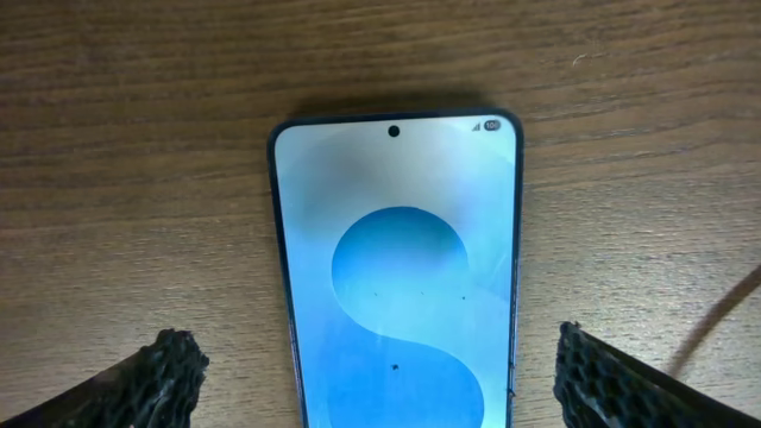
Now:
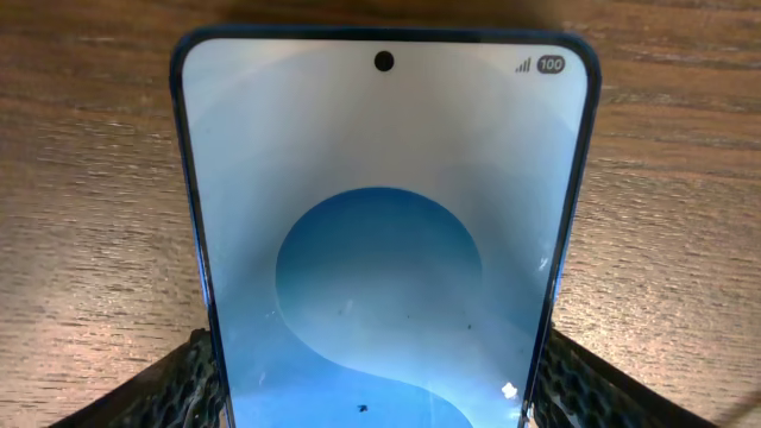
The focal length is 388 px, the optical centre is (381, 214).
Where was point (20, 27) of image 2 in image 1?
[164, 178]
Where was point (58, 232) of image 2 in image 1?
[188, 295]
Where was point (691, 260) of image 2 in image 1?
[606, 239]
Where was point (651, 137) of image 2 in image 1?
[548, 164]
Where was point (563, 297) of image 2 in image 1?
[526, 281]
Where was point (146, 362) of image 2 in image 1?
[248, 378]
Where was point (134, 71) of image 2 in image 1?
[226, 189]
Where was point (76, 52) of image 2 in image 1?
[193, 185]
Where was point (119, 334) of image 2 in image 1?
[229, 360]
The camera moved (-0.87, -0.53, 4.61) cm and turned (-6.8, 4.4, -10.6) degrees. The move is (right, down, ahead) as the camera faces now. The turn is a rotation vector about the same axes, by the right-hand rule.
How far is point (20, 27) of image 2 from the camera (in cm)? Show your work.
Match in image 1: (164, 178)
Lens distortion: small
With the camera's turn undone = (164, 178) rotated by (6.8, -4.4, 10.6) degrees = (133, 83)
Parallax in x = 133 − 20 = 113 px
Pixels from centre = 133 − 381 = -248 px
Depth = (focal length × move right − pixels from centre × move ahead) ÷ parallax = (388 × (-0.87) − (-248) × 4.61) ÷ 113 = (-337.56 − (-1143.28)) ÷ 113 = 805.72 ÷ 113 = 7.1 cm
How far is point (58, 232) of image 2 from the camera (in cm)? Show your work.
Match in image 1: (188, 295)
Lens distortion: small
With the camera's turn undone = (188, 295) rotated by (6.8, -4.4, 10.6) degrees = (144, 210)
Parallax in x = 144 − 58 = 86 px
Pixels from centre = 144 − 381 = -237 px
Depth = (focal length × move right − pixels from centre × move ahead) ÷ parallax = (388 × (-0.87) − (-237) × 4.61) ÷ 86 = (-337.56 − (-1092.57)) ÷ 86 = 755.01 ÷ 86 = 8.8 cm
